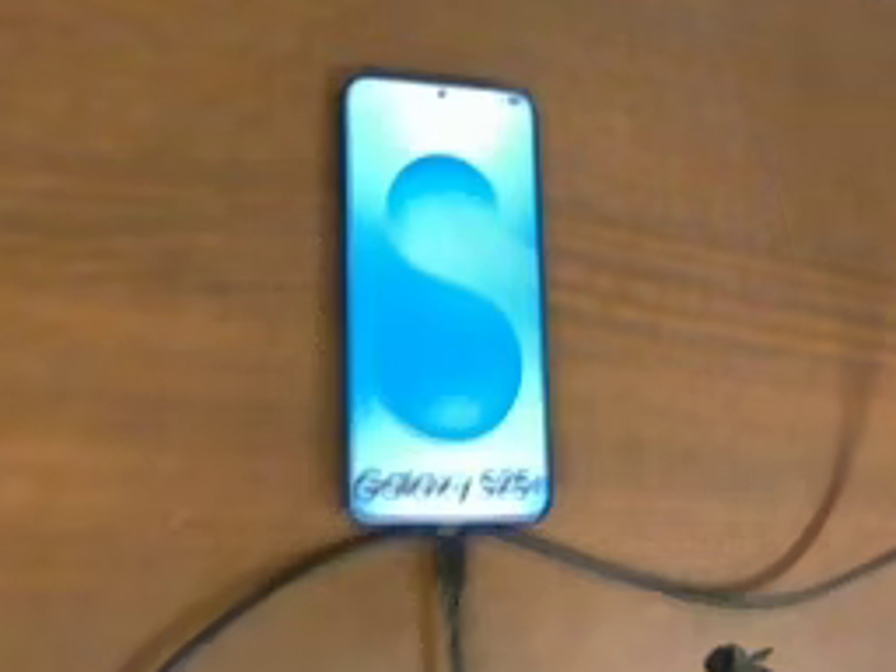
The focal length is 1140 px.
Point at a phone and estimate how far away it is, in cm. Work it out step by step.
Position in the image: (439, 134)
Opposite edges: (444, 81), (450, 522)
Apparent size = √((450 − 444)² + (522 − 81)²) = 441 px
True size ≈ 15.7 cm
Distance from the camera = focal length × true size / apparent size = 1140 × 15.7 / 441 = 40.6 cm
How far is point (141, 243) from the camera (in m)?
0.380
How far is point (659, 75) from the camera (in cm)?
45.4
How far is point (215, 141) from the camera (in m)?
0.393
